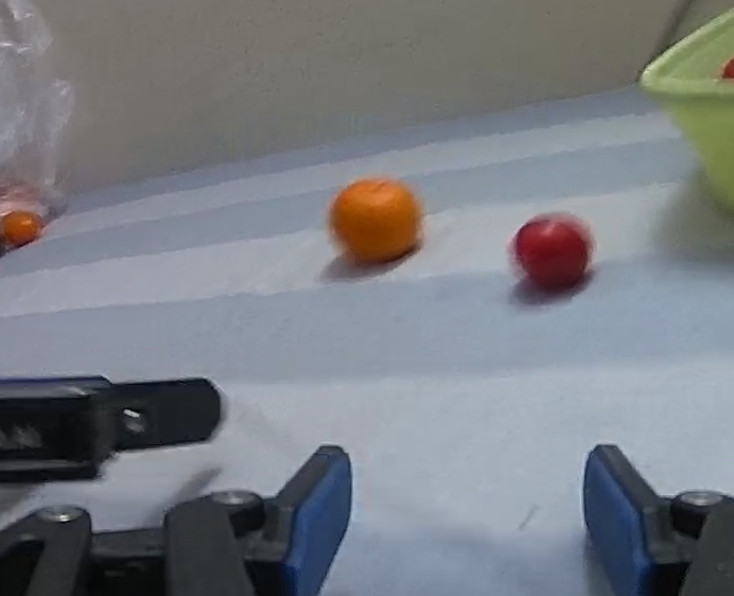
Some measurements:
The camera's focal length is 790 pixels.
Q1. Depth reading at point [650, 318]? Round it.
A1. 22 centimeters

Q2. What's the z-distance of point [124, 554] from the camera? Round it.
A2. 9 centimeters

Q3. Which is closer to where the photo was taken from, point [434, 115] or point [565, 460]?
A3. point [565, 460]

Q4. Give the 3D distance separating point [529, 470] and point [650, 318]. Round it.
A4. 7 centimeters

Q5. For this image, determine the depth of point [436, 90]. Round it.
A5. 52 centimeters

